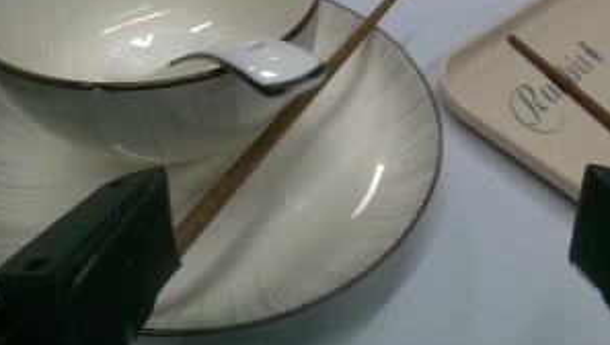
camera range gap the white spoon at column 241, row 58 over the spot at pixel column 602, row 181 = 3.0 cm
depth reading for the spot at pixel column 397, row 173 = 18.1 cm
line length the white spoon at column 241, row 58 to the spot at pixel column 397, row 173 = 9.3 cm
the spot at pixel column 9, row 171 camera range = 16.8 cm
